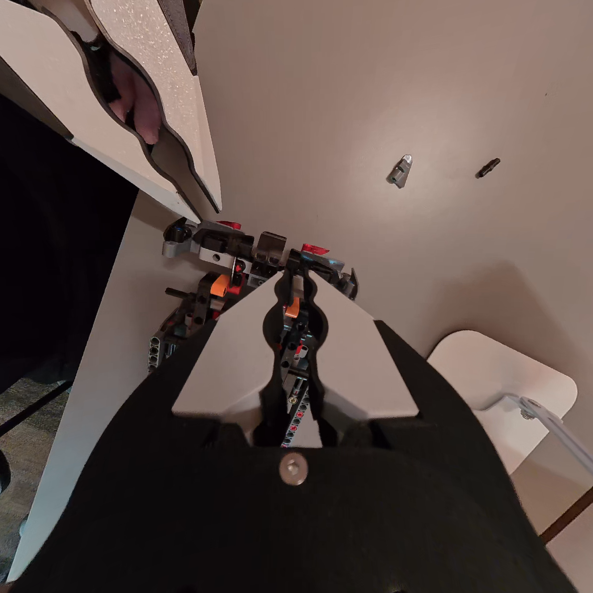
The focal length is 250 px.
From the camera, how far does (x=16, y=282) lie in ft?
0.796

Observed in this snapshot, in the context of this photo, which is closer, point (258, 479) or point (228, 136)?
point (258, 479)

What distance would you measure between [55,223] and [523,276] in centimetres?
46.8

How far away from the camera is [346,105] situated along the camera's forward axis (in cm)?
19.0

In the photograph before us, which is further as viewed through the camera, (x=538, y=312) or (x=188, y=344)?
(x=538, y=312)

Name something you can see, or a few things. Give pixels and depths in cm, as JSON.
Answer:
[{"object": "loose grey connector", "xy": [401, 170], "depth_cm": 19.8}, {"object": "black pin", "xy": [487, 167], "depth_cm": 19.8}, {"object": "model", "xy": [224, 247], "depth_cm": 16.0}]

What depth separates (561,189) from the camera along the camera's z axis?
208 mm

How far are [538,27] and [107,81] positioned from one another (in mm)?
292

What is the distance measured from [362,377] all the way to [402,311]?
7.17 inches

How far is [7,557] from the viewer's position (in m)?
1.346

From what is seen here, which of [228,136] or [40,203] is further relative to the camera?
[40,203]

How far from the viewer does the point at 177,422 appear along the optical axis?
0.061 m

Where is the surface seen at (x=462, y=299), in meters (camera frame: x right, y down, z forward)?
(0.155, 0.003, 0.233)

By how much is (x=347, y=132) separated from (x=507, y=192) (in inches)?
5.65

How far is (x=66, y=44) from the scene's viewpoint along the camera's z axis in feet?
0.325

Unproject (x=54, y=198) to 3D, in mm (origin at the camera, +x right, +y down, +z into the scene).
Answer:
(-248, -101, 255)

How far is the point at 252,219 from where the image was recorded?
0.691 feet

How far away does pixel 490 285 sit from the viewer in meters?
0.229
